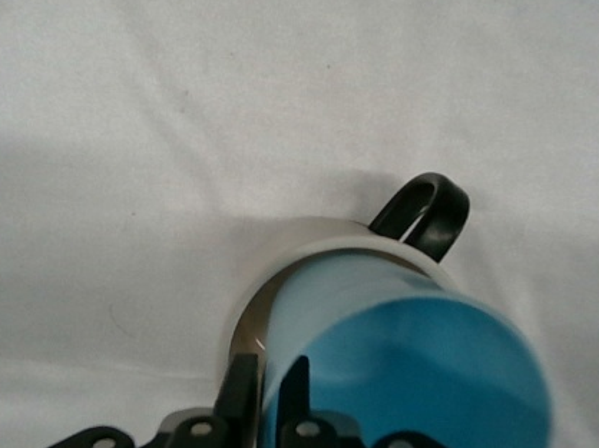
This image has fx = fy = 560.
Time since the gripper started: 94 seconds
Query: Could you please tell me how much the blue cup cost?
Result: I'm sorry, but the photo can't show how much the blue cup cost.
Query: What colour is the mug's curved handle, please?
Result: The mug's curved handle is black.
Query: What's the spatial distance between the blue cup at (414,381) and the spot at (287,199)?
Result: About 0.110 meters
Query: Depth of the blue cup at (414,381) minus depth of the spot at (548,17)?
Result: About -0.068 meters
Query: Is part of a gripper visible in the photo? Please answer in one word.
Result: Yes
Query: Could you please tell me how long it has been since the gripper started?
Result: It has been 94 seconds since the gripper started.
